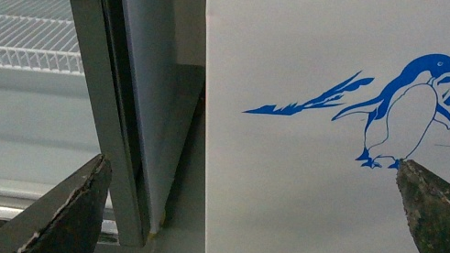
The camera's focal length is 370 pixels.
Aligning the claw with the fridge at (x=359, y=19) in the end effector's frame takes 10 centimeters to the right and 2 centimeters down.
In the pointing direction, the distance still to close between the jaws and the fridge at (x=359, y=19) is 19 centimeters.
